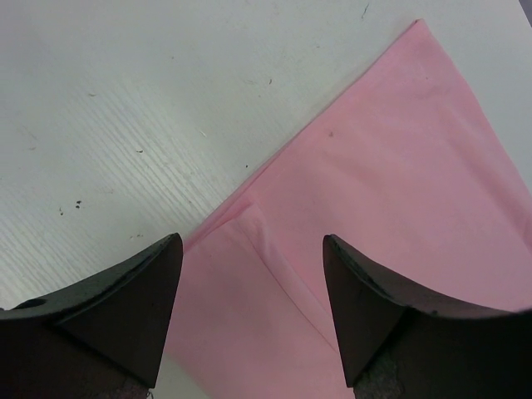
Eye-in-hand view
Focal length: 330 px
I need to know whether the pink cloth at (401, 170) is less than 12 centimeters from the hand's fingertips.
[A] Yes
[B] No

[B] No

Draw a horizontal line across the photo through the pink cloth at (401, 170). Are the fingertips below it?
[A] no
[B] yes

[B] yes

